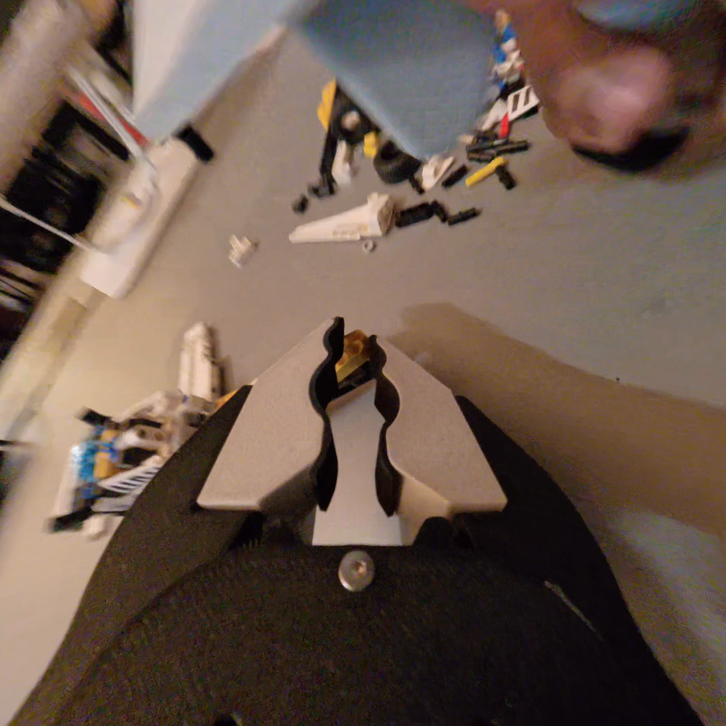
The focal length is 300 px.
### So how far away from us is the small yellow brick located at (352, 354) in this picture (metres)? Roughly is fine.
0.14 metres

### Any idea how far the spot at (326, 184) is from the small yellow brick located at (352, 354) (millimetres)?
161 millimetres

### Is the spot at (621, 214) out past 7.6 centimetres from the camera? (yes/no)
yes

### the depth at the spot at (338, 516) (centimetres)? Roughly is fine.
15 centimetres

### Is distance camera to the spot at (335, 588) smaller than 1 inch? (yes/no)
no

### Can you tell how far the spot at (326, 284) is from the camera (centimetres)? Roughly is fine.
21 centimetres

